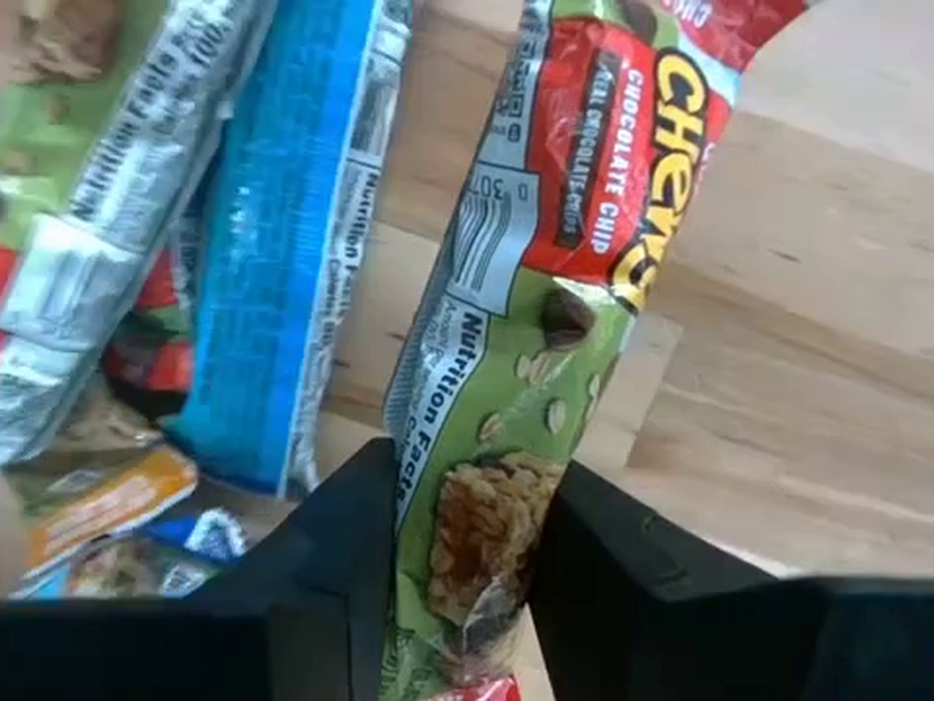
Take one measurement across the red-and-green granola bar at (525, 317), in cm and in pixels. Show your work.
True size ≈ 3.0 cm
Opposite edges: (431, 273), (618, 361)
Apparent size = √((618 - 431)² + (361 - 273)²) = 207 px
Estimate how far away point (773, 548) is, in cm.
14.8
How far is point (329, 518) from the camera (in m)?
0.073
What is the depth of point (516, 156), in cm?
8.4
